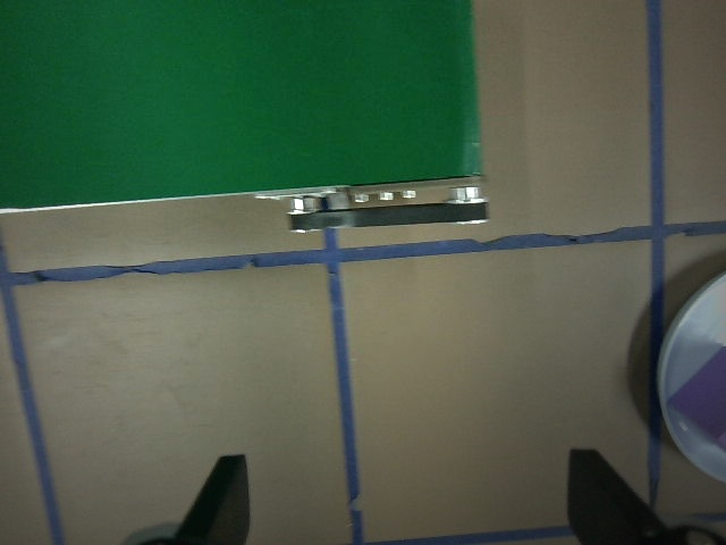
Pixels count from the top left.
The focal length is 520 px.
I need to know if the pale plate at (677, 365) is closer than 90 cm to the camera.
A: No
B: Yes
B
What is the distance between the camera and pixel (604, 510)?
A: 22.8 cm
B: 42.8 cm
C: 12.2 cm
C
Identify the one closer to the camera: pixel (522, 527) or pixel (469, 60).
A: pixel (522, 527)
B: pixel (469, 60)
B
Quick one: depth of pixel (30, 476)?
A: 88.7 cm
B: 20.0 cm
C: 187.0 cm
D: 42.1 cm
D
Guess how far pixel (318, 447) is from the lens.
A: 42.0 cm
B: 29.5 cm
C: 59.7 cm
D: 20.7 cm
A
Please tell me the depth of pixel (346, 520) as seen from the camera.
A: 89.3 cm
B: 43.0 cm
B
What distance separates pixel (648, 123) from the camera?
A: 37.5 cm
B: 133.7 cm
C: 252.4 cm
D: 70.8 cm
A
